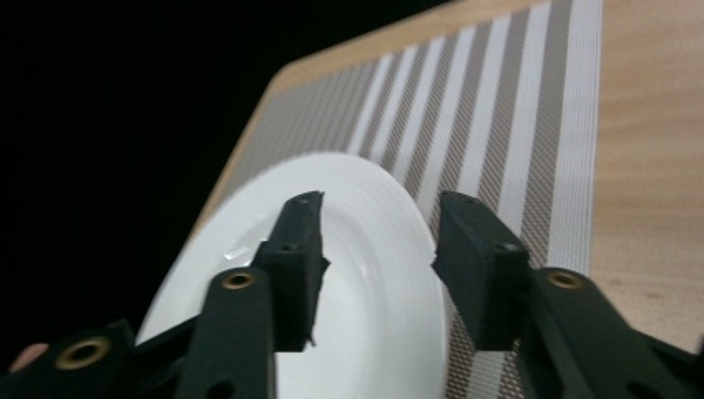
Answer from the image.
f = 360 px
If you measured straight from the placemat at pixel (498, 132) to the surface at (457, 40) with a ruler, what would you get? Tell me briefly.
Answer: approx 0.093 meters
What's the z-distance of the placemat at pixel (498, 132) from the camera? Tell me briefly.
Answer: I'd say 0.188 meters.
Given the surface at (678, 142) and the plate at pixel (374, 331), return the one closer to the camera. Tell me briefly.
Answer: The surface at (678, 142) is the nearer one.
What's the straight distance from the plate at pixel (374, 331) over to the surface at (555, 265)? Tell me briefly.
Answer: roughly 0.086 meters
